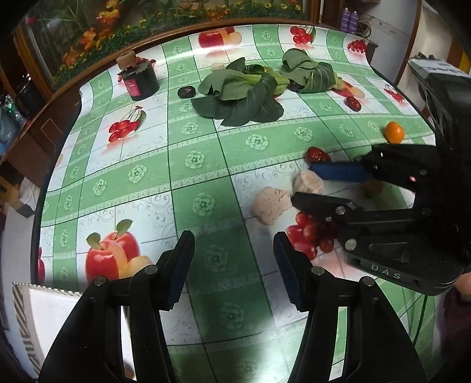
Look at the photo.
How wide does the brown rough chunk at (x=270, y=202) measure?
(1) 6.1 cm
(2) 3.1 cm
(2)
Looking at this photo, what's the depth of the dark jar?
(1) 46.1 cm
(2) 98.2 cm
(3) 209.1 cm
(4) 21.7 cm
(4)
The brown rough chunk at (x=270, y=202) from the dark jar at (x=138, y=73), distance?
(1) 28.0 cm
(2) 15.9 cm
(1)
